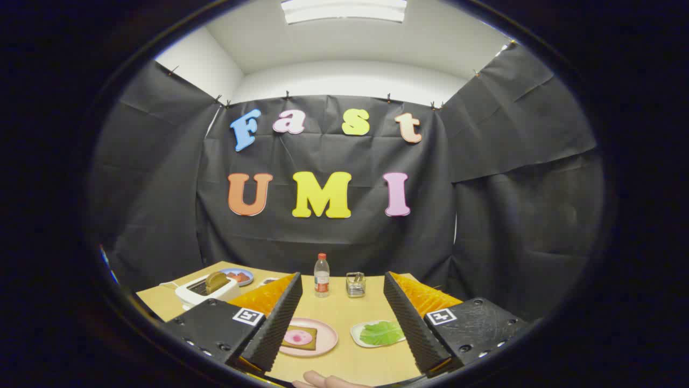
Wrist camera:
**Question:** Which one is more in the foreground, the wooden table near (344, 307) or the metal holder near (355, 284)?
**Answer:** wooden table

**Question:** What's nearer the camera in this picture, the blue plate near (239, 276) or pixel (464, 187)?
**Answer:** blue plate near (239, 276)

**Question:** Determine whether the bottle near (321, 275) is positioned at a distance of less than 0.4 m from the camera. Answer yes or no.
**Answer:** No.

